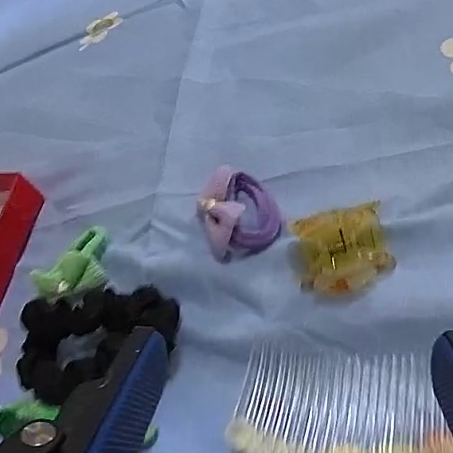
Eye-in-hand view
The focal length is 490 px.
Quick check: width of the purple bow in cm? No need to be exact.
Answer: About 3 cm.
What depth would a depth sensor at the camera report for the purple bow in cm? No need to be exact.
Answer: The camera is 21 cm from the purple bow.
